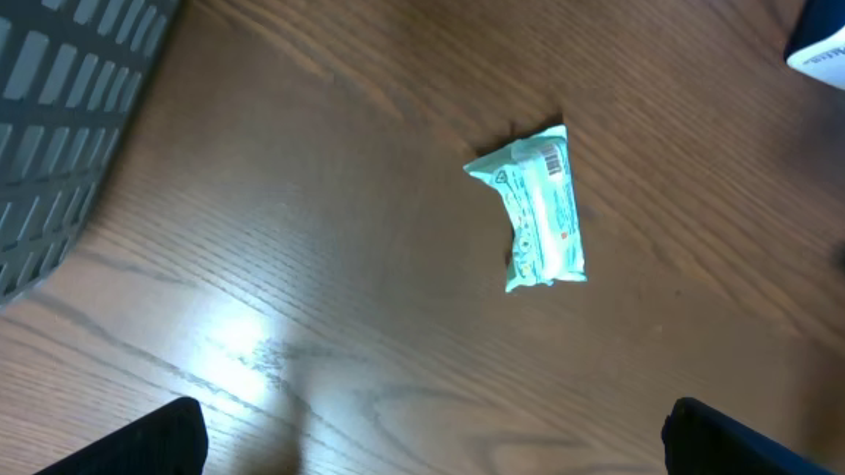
> how to center the jaws on the grey slotted basket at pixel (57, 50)? left or right, up or down, how much
Measure in cm. Return JSON. Use signs: + is left and down.
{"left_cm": 15.1, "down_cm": -6.4}
> How far is the grey slotted basket from where the picture was taken, in cm? Return JSON.
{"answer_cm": 19.1}
